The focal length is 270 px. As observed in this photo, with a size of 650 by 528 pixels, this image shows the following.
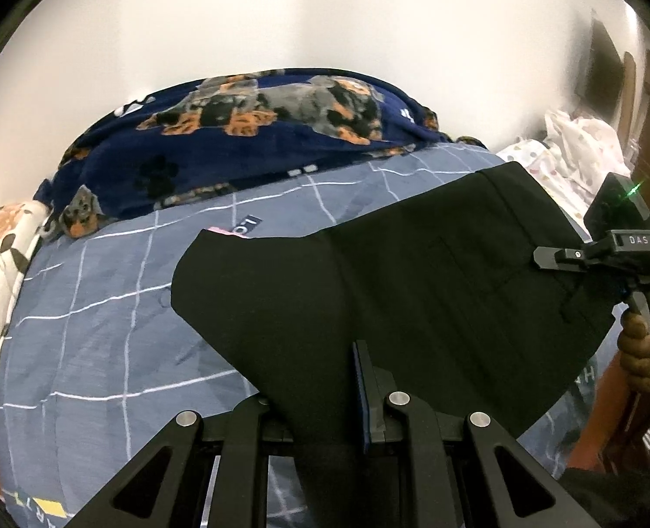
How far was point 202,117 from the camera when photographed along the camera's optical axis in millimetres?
331

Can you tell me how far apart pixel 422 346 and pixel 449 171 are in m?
0.437

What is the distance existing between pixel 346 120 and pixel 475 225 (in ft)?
0.996

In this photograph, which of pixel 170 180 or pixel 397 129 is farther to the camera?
pixel 397 129

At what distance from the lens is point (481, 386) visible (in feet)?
0.417

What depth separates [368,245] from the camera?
18.0 cm

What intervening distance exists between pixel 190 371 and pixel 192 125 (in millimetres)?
335

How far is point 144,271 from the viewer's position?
267 millimetres

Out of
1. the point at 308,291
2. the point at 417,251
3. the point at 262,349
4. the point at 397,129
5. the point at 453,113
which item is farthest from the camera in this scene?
the point at 453,113

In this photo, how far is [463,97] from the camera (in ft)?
1.963

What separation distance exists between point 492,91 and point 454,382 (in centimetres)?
91.9

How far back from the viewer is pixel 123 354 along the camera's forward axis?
19.4cm

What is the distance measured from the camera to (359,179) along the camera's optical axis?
40.1 cm

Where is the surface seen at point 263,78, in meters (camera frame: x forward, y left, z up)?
(0.400, 0.116, 0.347)

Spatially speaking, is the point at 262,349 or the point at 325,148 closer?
the point at 262,349

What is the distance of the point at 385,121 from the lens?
426 mm

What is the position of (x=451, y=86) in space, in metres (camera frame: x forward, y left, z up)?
(0.565, -0.347, 0.503)

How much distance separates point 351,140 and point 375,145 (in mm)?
56

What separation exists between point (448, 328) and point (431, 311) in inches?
0.59

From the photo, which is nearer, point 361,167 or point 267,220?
point 267,220

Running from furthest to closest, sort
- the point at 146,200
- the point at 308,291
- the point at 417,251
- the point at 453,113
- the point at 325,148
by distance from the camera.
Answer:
the point at 453,113, the point at 325,148, the point at 146,200, the point at 417,251, the point at 308,291

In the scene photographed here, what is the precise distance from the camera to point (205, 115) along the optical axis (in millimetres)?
332

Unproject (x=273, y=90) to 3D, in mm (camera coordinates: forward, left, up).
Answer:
(377, 88, 294)
